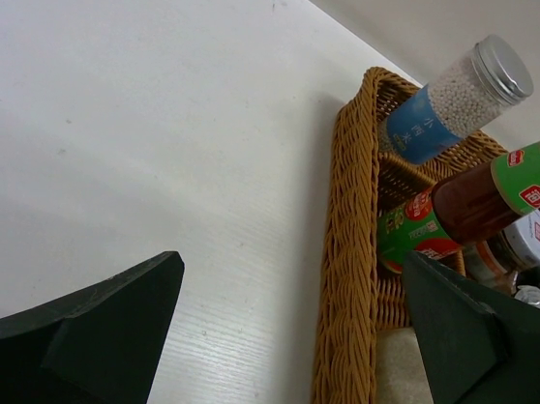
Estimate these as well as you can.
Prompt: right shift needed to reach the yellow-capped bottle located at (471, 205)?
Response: Yes.

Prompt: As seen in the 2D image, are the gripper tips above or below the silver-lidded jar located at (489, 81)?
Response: Below.

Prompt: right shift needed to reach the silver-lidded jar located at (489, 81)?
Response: Yes.

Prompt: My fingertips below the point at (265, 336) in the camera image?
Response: No.

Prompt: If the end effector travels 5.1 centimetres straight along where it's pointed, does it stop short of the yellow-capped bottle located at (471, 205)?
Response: Yes.

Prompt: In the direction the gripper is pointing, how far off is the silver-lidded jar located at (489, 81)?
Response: Roughly 17.7 centimetres.

